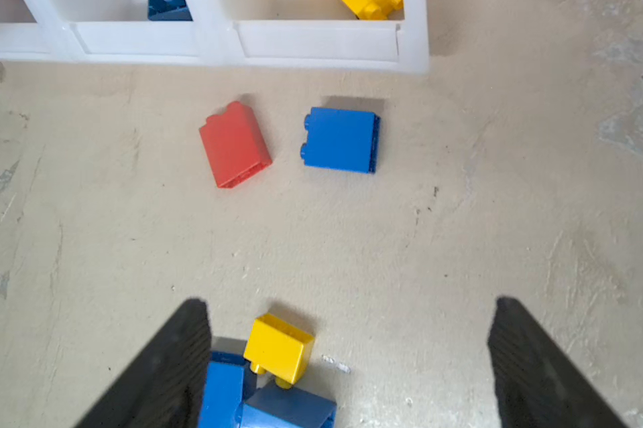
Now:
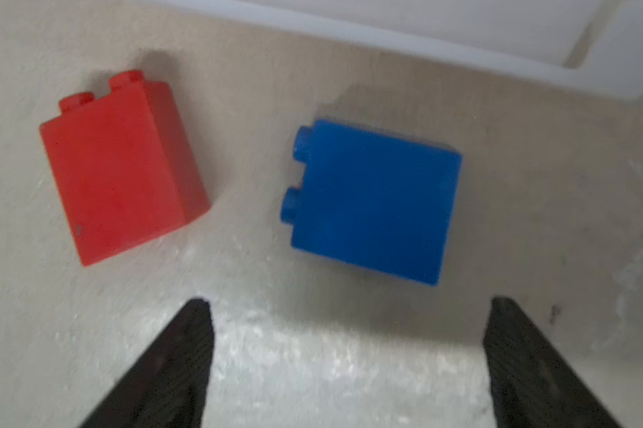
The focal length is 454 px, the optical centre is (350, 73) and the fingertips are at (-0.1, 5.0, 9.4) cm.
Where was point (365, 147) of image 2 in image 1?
[332, 115]
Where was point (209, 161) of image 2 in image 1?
[270, 140]
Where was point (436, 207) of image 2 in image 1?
[367, 137]
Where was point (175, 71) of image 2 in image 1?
[254, 101]
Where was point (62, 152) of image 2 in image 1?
[209, 138]
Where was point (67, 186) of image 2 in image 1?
[211, 152]
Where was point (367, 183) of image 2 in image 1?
[334, 131]
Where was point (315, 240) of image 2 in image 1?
[315, 161]
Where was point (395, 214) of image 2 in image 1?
[347, 143]
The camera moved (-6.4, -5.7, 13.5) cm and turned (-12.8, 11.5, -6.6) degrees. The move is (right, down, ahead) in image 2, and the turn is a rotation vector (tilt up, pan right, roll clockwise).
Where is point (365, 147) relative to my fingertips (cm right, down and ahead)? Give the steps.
Same point in image 1: (332, 115)
Lens distortion: small
With the camera's turn undone = (332, 115) rotated by (12.8, -11.5, 6.6) degrees = (239, 5)
Shift in y = 5 - 147 = -142 px
Pixels from centre = 5 - 73 = -68 px
Depth = (focal length * move down - pixels from centre * move ahead) / shift = (454 * (-5.7) - (-68) * 13.5) / (-142) = (-2587.8 - (-918)) / (-142) = -1669.8 / (-142) = 11.8 cm
Right of the camera = (x - centre x) * depth / focal length = (365 - 350) * 11.8 / 454 = 0.4 cm
Down from the camera = (y - centre y) * depth / focal length = (147 - 73) * 11.8 / 454 = 1.9 cm
From the fingertips = (right, down, depth) - fingertips = (0.4, 1.9, 11.8) - (-0.1, 5.0, 9.4) = (0.5, -3.1, 2.4) cm
Between the fingers? no
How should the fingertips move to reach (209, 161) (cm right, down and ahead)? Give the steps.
Same point in image 1: (270, 140)
Lens distortion: small
With the camera's turn undone = (270, 140) rotated by (12.8, -11.5, 6.6) degrees = (170, 23)
Shift in y = 23 - 161 = -138 px
Pixels from centre = 23 - 73 = -50 px
Depth = (focal length * move down - pixels from centre * move ahead) / shift = (454 * (-5.7) - (-50) * 13.5) / (-138) = (-2587.8 - (-675)) / (-138) = -1912.8 / (-138) = 13.9 cm
Right of the camera ≈ -4.3 cm
Down from the camera ≈ 2.5 cm
From the fingertips = (right, down, depth) - fingertips = (-4.3, 2.5, 13.9) - (-0.1, 5.0, 9.4) = (-4.2, -2.5, 4.5) cm
Between the fingers? no
